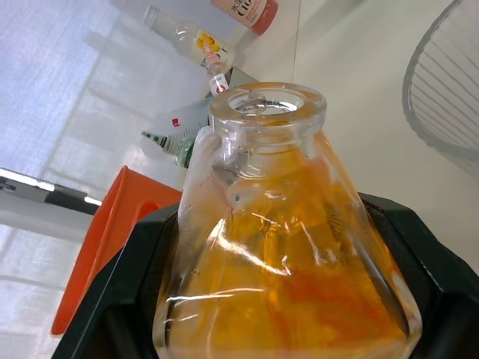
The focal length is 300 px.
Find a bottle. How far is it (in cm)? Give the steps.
Location: (187, 37)
Edge pixels: (180, 52), (196, 25)
Apparent size = sqrt((196 - 180)^2 + (52 - 25)^2) = 31 px
Actual size ≈ 5.6 cm
Distance from the camera = focal length * actual size / apparent size = 300 * 5.6 / 31 = 54.2 cm
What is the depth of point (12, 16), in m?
0.700
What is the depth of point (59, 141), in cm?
67.9
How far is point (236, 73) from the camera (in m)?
0.426
